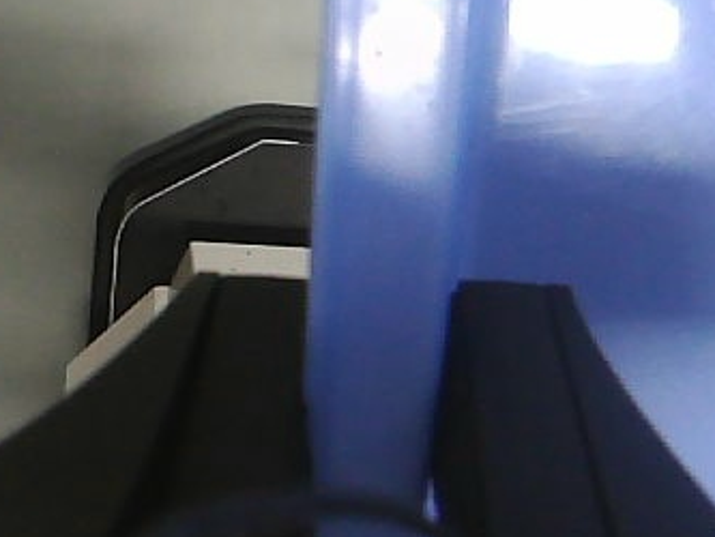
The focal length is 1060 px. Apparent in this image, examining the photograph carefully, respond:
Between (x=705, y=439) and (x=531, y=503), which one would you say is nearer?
(x=531, y=503)

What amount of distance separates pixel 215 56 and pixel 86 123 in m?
0.133

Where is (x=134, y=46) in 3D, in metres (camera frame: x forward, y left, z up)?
(0.927, 0.199, 0.197)

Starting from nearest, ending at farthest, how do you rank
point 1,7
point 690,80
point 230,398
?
point 230,398 < point 690,80 < point 1,7

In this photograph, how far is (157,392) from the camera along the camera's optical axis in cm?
8.5

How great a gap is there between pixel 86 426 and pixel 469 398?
1.26 inches

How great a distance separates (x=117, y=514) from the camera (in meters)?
0.072

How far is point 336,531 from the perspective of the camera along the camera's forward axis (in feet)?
0.364

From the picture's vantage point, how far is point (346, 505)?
0.107m

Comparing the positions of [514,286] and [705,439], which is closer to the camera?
[514,286]

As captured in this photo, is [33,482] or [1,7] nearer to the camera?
[33,482]

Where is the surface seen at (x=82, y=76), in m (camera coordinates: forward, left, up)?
(0.928, 0.244, 0.170)

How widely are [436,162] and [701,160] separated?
4.9 cm

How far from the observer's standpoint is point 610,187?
0.135 m

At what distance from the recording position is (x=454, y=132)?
0.102 meters

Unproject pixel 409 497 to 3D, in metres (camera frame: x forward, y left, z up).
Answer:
(0.107, -0.005, -0.022)

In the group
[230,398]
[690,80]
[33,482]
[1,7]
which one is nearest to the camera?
[33,482]

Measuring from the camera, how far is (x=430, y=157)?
0.333 ft

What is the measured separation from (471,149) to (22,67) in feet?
2.748

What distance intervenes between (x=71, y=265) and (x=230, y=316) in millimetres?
934

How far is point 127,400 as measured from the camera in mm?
82

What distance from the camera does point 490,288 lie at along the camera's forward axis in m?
0.108

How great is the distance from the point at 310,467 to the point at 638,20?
2.71 inches
